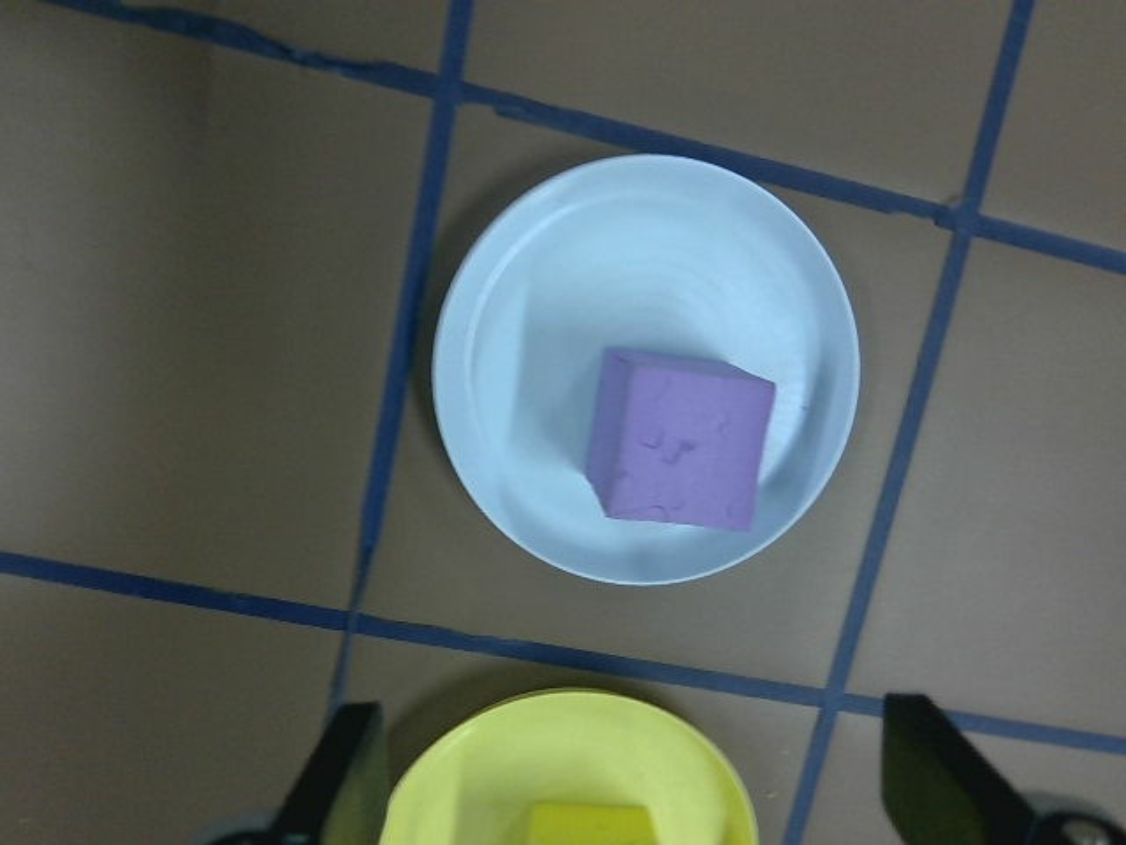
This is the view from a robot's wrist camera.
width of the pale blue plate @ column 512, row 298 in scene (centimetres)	19
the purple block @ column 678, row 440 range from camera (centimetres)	31
